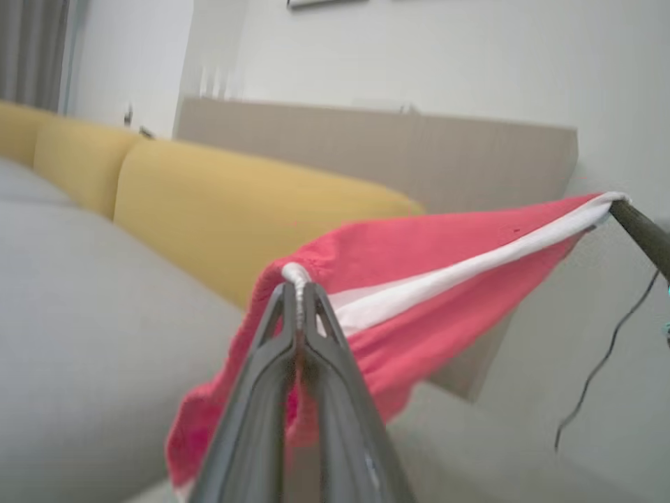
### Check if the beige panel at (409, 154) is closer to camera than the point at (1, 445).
Nope.

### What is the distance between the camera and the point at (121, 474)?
357 mm.

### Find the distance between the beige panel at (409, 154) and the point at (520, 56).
468 mm.

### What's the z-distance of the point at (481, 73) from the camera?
1100 mm.

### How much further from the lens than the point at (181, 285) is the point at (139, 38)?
1005 mm.

